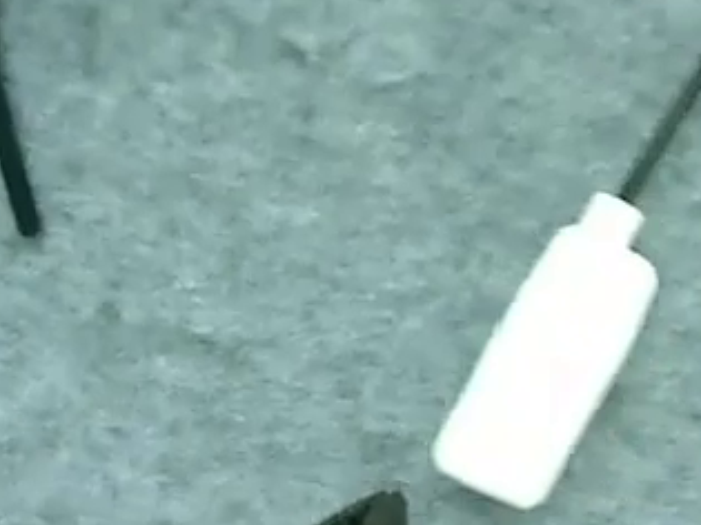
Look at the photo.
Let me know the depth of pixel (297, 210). 197 mm
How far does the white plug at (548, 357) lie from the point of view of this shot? 174 mm
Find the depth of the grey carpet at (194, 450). 212 mm
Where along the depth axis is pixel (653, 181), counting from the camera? 186 mm
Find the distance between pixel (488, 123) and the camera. 188 mm
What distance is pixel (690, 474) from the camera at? 198 mm
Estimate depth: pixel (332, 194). 195 mm
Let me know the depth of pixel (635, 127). 184 mm
